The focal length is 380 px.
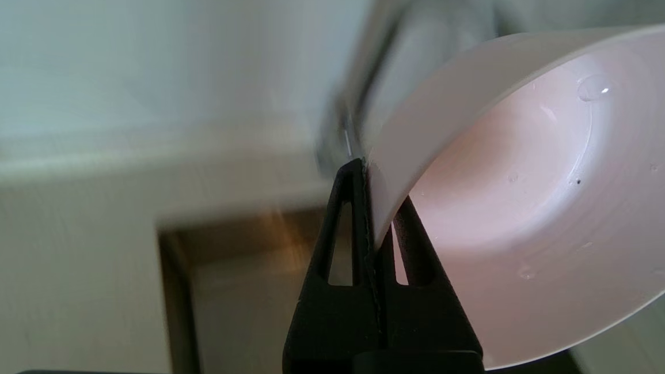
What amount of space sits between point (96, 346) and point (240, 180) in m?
0.258

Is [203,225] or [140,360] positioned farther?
[203,225]

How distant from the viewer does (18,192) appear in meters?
0.447

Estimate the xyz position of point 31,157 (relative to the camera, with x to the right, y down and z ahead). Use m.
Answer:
(-0.365, -0.036, 0.445)

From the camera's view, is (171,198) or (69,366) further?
(171,198)

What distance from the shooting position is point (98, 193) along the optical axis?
472 mm

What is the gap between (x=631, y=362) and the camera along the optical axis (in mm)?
487

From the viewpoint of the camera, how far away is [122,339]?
0.399 meters

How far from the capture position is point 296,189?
554mm

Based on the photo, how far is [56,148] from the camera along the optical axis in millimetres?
452

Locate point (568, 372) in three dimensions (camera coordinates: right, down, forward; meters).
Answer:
(0.305, 0.240, 0.481)

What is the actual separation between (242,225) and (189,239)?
0.239 feet

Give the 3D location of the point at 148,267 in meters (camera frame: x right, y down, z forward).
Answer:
(-0.222, 0.097, 0.446)

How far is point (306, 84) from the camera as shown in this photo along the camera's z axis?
504 millimetres

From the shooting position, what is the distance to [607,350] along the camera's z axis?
493 millimetres

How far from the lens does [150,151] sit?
0.483 m

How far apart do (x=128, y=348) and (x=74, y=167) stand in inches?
8.96

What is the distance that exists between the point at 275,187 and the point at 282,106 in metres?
0.115

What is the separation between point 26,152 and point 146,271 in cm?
20.6

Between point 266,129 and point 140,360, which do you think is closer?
point 140,360

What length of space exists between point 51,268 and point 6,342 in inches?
3.16
